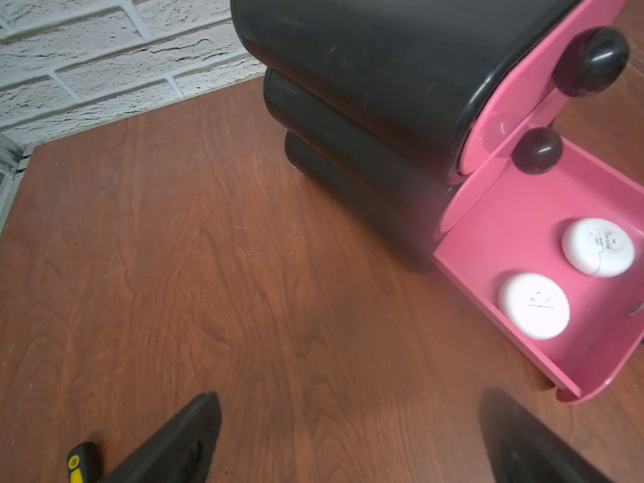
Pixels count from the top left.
What's the spacing between the jaw tips and the pulled-out bottom pink drawer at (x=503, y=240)? approximately 23 cm
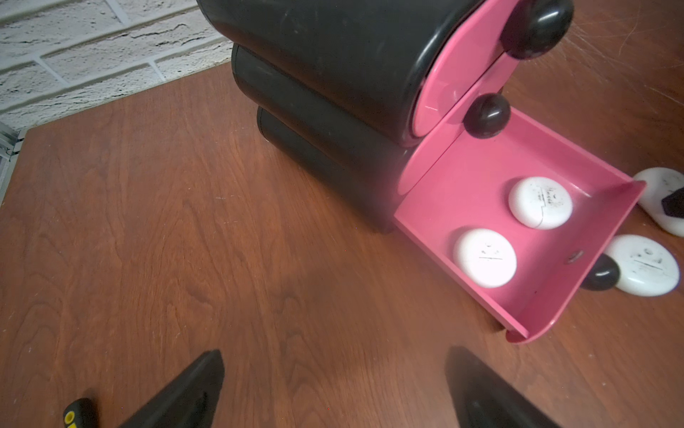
What's the spacing between the jaw tips and the pulled-out bottom pink drawer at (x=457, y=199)? approximately 21 cm
